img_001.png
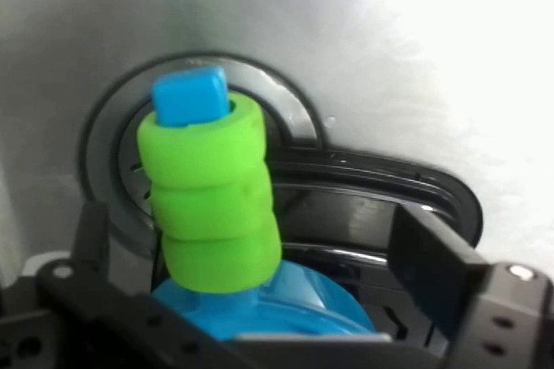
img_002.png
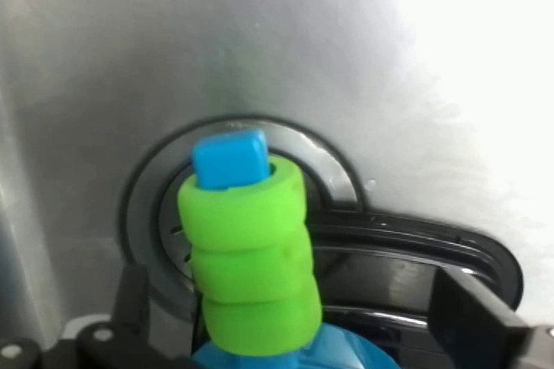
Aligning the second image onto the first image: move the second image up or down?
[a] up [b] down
a
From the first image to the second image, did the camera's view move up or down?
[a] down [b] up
b
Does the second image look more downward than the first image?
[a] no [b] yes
a
